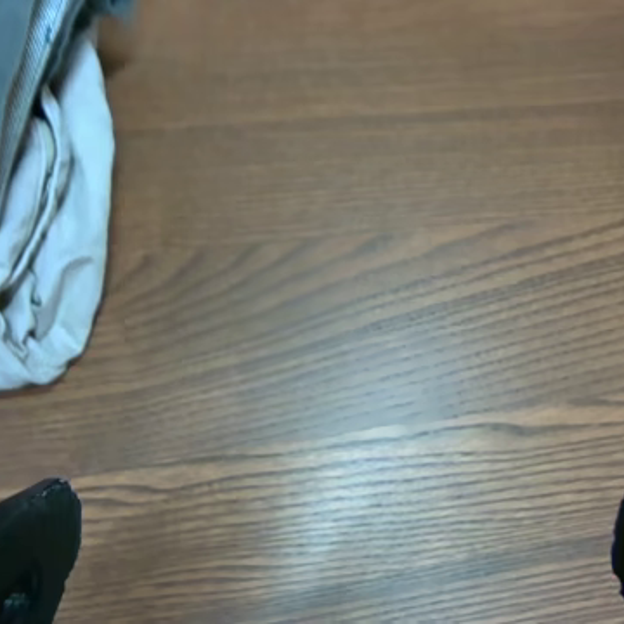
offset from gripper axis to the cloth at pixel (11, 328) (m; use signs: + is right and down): [-0.17, 0.06]
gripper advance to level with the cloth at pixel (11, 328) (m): 0.18
